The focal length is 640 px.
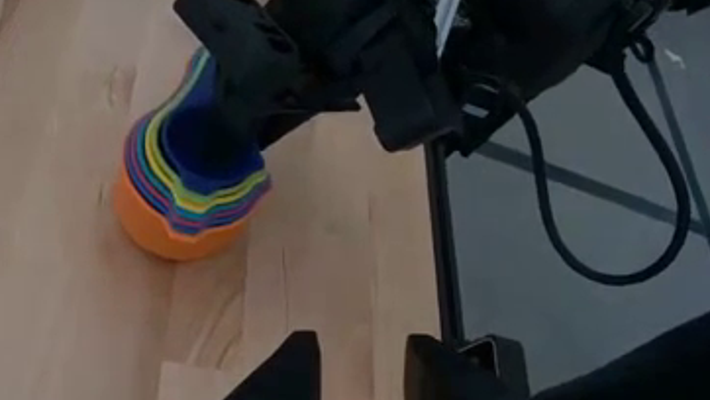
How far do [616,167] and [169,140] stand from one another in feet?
7.186

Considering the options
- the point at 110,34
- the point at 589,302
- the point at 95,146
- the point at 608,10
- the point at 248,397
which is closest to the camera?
the point at 248,397

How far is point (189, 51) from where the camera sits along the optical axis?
1.599 feet

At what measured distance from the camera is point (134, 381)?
33.8cm

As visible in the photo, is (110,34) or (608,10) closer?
(608,10)

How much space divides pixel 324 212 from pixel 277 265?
63 millimetres

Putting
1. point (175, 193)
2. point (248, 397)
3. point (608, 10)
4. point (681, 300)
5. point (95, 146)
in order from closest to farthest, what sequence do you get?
point (248, 397) → point (608, 10) → point (175, 193) → point (95, 146) → point (681, 300)

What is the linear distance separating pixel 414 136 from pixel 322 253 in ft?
0.496

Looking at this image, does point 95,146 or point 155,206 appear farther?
point 95,146

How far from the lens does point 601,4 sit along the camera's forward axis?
0.273 meters

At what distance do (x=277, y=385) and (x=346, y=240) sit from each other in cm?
38.5

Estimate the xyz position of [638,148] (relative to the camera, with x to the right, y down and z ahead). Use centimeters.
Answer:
(103.6, -18.5, 242.5)

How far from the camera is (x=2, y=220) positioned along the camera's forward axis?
1.150ft

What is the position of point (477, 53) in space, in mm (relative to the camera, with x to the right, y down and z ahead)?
(57, -68, 309)

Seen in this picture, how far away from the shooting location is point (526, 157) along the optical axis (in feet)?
6.773

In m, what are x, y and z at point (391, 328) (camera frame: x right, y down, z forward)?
(0.025, 0.091, 0.442)

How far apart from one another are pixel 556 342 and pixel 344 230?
4.559ft

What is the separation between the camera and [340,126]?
1.720ft

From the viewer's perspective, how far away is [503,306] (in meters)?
1.673

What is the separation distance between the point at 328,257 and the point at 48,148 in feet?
0.647

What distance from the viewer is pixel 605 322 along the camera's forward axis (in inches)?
72.08

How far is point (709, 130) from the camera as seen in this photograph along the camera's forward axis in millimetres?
2777

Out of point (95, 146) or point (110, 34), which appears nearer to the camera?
point (95, 146)
